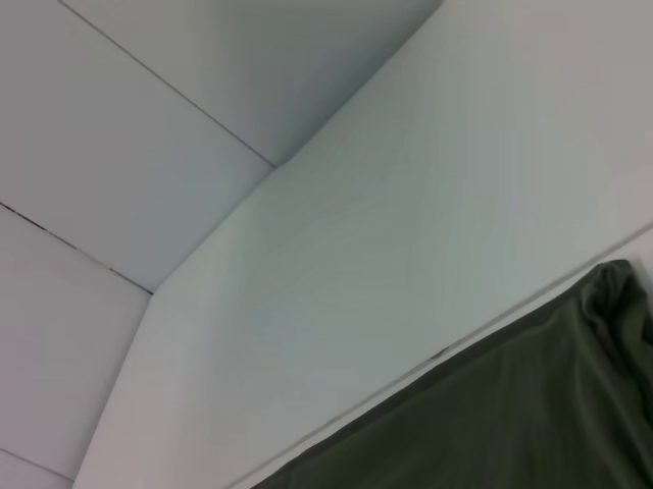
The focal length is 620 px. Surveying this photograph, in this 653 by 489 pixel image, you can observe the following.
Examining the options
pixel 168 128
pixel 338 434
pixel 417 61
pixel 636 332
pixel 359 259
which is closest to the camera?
pixel 636 332

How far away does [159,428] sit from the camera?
0.737 metres

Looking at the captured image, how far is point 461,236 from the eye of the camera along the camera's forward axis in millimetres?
463

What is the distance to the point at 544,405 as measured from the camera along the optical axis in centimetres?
31.1

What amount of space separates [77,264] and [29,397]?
0.815ft

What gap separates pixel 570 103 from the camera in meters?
0.453

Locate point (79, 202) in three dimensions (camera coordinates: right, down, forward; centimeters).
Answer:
(-41.7, -7.3, 102.6)

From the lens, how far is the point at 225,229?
3.342 ft

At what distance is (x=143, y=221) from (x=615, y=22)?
0.804 m

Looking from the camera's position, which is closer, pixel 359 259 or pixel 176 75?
pixel 359 259

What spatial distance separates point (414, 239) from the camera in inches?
20.29

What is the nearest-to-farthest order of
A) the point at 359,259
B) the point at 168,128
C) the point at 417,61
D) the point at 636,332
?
the point at 636,332 → the point at 359,259 → the point at 417,61 → the point at 168,128

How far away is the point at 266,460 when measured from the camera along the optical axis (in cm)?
49.8

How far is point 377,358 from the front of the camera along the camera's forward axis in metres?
0.458

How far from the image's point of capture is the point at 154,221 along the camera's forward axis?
1056mm

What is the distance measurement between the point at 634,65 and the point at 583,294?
19.2cm

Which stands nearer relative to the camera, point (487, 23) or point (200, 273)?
point (487, 23)

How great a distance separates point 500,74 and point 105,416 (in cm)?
76.1

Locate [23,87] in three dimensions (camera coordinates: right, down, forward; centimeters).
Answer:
(-44.3, -22.9, 89.6)

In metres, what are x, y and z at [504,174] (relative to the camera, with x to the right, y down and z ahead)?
(0.130, -0.054, 0.467)

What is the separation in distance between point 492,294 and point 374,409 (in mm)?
111

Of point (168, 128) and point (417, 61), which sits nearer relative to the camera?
point (417, 61)

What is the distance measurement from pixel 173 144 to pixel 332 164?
0.978 feet
